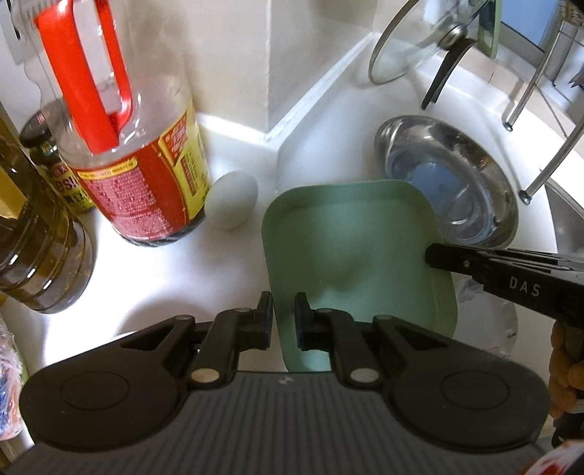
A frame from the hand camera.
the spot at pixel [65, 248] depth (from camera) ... 19 centimeters
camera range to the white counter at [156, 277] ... 23 centimeters
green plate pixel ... [350, 248]
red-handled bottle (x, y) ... [128, 139]
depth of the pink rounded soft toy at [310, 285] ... pink rounded soft toy not visible
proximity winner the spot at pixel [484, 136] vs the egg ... the egg
